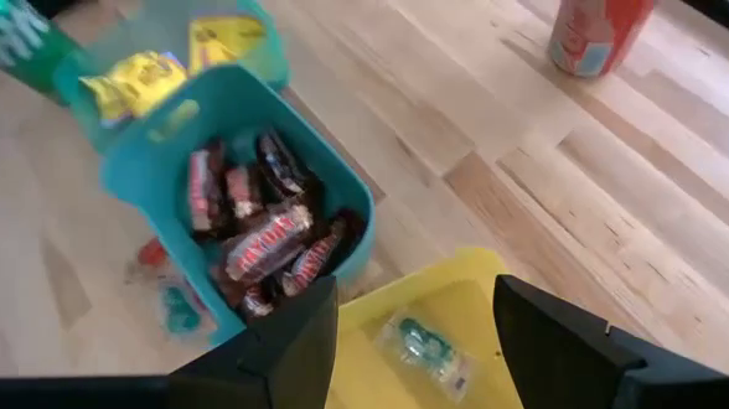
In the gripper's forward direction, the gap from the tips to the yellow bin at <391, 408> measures 14cm.
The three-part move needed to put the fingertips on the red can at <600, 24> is 15cm right, 9cm up and 23cm forward.
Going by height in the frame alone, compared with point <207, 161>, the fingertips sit lower.
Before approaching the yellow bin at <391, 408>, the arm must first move 1cm left and 18cm down.
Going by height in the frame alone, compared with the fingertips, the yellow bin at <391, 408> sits lower.
